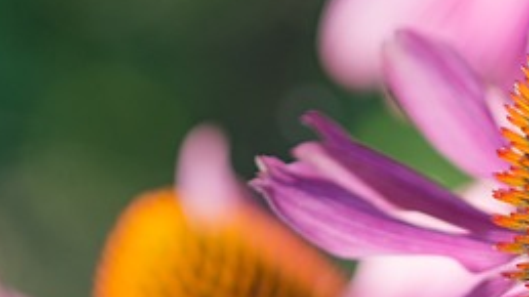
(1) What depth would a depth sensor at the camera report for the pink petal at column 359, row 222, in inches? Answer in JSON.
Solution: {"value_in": 10.3}
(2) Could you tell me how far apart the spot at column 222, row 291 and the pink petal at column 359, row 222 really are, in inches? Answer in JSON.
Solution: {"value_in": 4.2}
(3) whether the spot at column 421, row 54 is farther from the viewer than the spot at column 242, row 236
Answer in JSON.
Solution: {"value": false}
